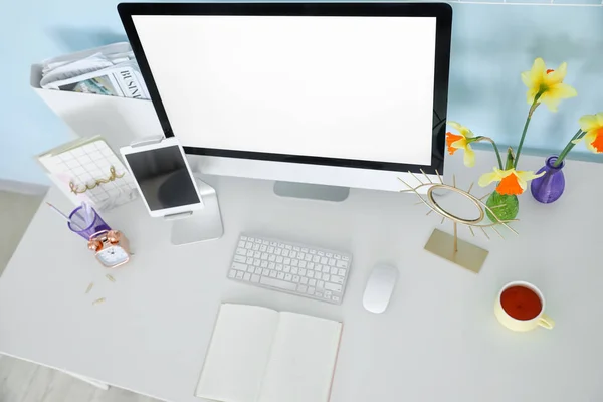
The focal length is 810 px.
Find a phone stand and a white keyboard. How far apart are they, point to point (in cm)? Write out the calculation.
Phone stand: pixel (196, 218), depth ≈ 191.0 cm
White keyboard: pixel (291, 267), depth ≈ 179.2 cm
Gap across the image ≈ 24.9 cm
Depth gap = 191.0 − 179.2 = 11.8 cm
Distance = √(gap across the image² + depth gap²) = √(24.9² + 11.8²) = 27.6 cm
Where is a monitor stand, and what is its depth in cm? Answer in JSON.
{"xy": [312, 191], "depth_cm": 191.1}
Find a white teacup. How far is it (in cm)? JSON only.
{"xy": [523, 320], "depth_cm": 162.6}
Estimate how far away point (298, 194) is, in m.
1.910
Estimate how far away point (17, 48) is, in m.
2.128
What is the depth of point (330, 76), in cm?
160.3
